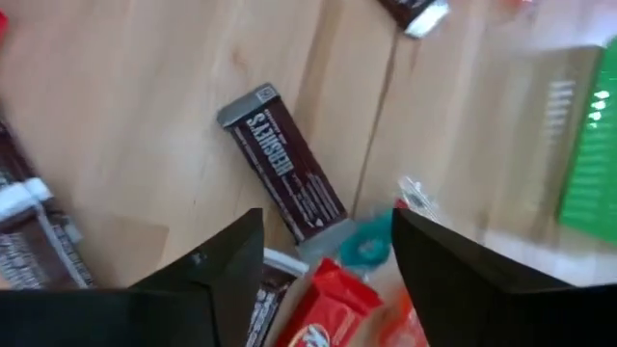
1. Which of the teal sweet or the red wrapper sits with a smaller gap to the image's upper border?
The teal sweet.
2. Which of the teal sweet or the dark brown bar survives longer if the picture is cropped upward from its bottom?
The dark brown bar.
